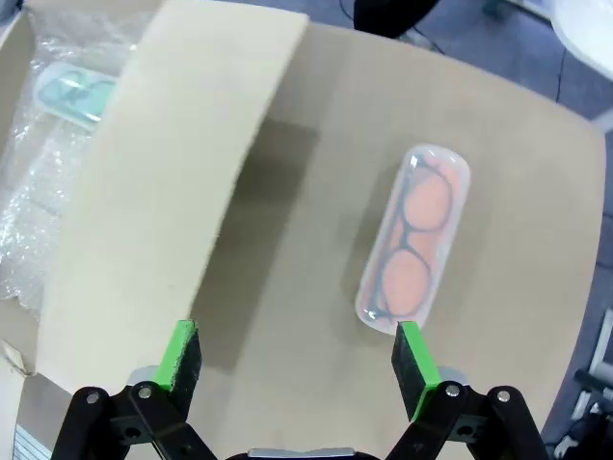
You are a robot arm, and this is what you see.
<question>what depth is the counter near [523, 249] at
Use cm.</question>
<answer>28 cm</answer>
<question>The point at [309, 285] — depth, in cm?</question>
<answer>30 cm</answer>
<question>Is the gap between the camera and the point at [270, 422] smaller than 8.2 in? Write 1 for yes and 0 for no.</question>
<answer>0</answer>
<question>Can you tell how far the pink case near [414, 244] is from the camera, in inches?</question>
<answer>11 in</answer>
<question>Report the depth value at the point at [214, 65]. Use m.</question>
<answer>0.22 m</answer>
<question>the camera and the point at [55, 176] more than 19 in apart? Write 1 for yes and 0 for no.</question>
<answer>0</answer>
